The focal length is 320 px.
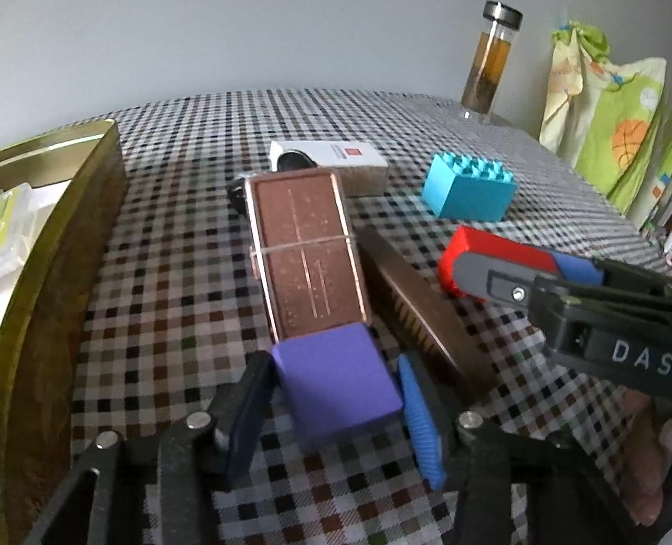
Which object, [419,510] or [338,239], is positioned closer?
[419,510]

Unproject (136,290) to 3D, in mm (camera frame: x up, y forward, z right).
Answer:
(-9, 139, -101)

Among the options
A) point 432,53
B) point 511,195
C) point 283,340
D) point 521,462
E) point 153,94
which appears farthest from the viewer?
point 432,53

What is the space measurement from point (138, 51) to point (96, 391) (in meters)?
0.41

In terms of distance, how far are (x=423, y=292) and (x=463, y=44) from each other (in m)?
0.54

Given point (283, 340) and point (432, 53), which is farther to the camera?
point (432, 53)

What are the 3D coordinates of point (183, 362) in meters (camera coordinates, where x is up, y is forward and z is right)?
(-0.038, 0.119, -0.063)

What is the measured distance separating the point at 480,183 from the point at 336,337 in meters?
0.16

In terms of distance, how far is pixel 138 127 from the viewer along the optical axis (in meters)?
0.27

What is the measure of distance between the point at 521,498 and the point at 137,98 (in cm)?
53.5

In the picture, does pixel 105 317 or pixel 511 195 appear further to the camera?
pixel 511 195

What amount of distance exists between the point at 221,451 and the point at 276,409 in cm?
4.8

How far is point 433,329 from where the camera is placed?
0.400ft

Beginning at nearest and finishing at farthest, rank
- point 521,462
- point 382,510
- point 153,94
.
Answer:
point 521,462
point 382,510
point 153,94

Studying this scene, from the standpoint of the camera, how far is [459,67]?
46.3 centimetres

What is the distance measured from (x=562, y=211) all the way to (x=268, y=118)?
1.093 feet

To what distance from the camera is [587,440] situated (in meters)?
0.11

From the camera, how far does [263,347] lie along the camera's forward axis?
0.13m

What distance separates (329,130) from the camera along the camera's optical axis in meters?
0.30

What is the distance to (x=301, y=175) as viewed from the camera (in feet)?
0.43

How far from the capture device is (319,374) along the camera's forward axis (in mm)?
107

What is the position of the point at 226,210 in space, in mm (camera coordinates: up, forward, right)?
(39, 191, -69)

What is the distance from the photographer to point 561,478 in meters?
0.05
